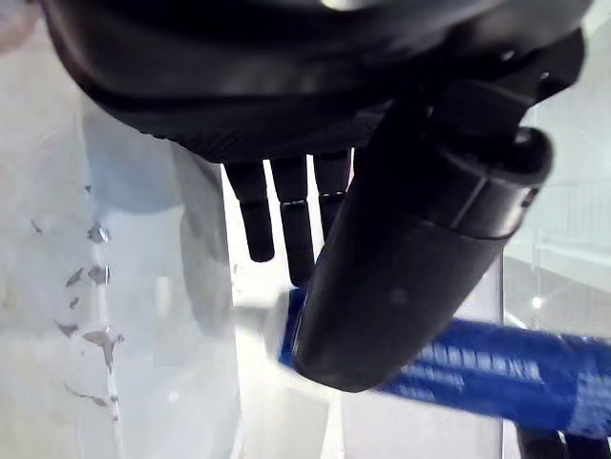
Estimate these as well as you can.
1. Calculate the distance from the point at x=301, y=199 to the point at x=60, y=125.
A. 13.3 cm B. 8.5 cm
B.
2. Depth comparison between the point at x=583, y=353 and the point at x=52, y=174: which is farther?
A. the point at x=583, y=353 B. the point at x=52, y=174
A.
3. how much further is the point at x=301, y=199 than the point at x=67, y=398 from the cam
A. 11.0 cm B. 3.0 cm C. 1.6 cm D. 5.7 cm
D.
